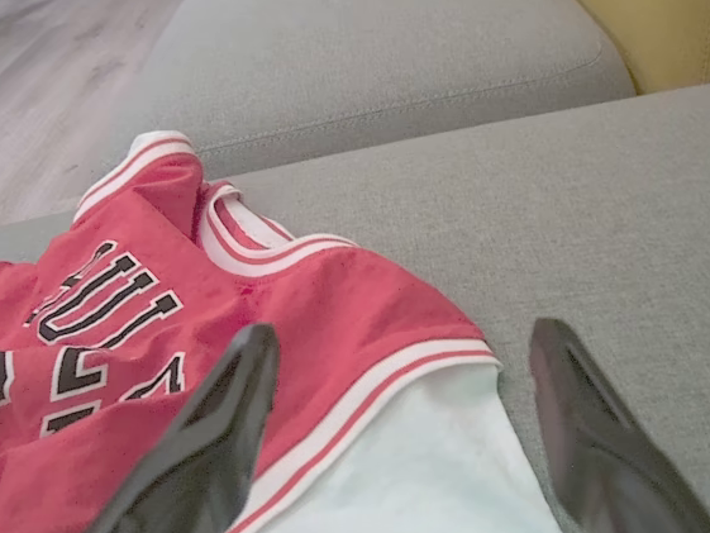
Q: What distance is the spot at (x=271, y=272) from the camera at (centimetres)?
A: 31.2 cm
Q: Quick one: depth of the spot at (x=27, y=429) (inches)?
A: 10.0 in
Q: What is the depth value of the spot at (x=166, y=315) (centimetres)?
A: 29.9 cm
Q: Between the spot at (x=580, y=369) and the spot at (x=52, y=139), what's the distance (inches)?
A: 70.8 in
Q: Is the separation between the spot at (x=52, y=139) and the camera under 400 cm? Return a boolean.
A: true
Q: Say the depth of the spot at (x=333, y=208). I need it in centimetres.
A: 38.4 cm
